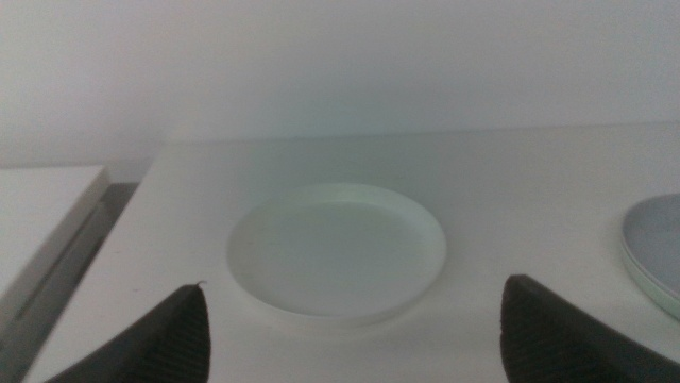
Operator: How far is the white bowl at (338, 252) from where the picture was taken in cm? Leave out the unit.
Robot: 42.8
Operator: Exercise: find the lateral displacement from the fingertips to the white bowl at (338, 252). Answer in cm.
Robot: 0.5 to the left
Operator: Do I correct left or right to get aligned with the grey bowl at (657, 242)?
Robot: right
Operator: Compute the depth of the grey bowl at (657, 242) in camera coordinates. Answer in cm. Leave out the unit.
Robot: 42.4
